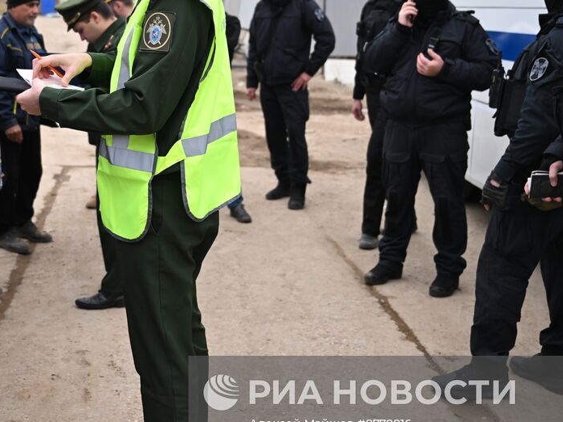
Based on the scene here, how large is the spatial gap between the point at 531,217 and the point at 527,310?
60.0 inches

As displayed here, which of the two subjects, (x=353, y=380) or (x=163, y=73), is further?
(x=353, y=380)

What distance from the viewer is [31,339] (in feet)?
14.3

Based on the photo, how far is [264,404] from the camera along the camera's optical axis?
3751 millimetres

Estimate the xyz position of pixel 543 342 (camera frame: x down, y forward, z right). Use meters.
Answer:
(0.62, 4.09, 1.23)

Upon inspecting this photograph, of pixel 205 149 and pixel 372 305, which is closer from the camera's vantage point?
pixel 205 149

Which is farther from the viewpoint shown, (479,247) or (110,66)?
(479,247)

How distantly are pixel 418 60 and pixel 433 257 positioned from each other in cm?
134

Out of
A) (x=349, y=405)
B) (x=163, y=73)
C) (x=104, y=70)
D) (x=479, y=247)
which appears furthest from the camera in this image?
(x=479, y=247)

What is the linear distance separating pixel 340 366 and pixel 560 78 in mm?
1705

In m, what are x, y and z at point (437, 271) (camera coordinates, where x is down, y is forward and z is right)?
(0.38, 5.43, 0.99)

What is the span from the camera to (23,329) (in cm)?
448

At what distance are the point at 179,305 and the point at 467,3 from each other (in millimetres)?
4667

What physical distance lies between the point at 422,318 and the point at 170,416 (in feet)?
8.19

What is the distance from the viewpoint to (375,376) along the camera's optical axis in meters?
4.09

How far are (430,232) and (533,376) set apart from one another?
266 centimetres

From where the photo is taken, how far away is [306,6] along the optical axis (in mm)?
7052

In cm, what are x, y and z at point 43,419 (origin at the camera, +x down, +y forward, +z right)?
(90, 349, -103)

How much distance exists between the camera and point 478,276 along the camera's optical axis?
3.92 meters

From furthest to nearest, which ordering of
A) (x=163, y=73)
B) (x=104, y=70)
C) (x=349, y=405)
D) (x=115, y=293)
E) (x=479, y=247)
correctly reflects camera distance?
(x=479, y=247), (x=115, y=293), (x=349, y=405), (x=104, y=70), (x=163, y=73)

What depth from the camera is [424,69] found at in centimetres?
485

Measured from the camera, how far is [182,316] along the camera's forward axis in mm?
2645

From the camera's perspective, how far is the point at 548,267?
158 inches
